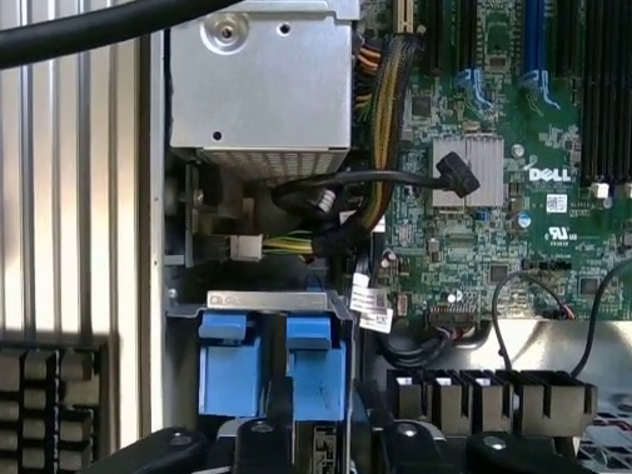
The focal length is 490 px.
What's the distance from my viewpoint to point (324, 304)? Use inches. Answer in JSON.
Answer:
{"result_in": 7.1}
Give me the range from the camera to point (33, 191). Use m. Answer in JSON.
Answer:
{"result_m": 0.334}
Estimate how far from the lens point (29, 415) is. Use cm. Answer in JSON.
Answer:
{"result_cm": 30.2}
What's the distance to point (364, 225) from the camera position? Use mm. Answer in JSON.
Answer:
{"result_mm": 249}
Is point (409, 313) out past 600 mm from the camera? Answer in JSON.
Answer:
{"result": false}
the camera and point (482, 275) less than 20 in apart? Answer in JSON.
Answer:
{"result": true}
